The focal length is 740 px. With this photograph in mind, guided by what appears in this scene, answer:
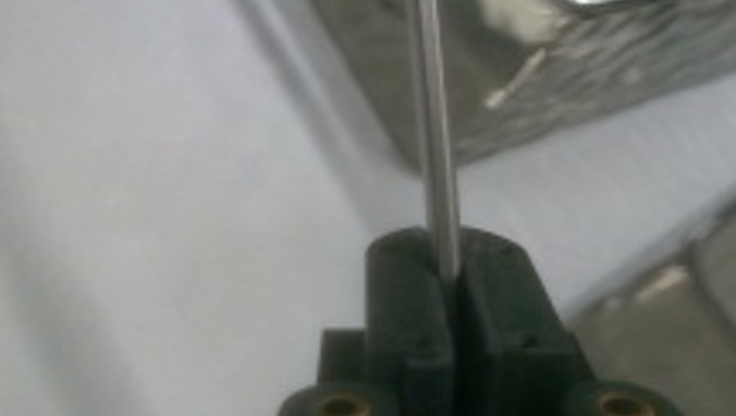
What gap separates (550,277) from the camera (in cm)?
22.9

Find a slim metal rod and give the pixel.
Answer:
(424,49)

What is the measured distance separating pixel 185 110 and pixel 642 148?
0.556ft

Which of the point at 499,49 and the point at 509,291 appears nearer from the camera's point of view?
the point at 509,291

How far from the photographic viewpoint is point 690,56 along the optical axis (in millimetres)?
256

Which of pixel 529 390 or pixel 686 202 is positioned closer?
pixel 529 390

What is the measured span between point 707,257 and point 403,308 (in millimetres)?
214

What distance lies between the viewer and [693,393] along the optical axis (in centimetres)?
14.8

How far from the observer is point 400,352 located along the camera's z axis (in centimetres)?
7.4

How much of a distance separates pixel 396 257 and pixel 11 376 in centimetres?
10.1

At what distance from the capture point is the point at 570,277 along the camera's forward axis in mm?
232

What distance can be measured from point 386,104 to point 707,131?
0.505ft

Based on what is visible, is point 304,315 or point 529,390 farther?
point 304,315

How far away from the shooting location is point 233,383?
17.3 centimetres

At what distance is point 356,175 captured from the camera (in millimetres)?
216

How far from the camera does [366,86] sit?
226 millimetres

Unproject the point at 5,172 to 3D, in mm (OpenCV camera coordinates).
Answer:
(-85, -8, 174)

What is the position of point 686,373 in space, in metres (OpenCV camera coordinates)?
(0.065, 0.034, 0.148)
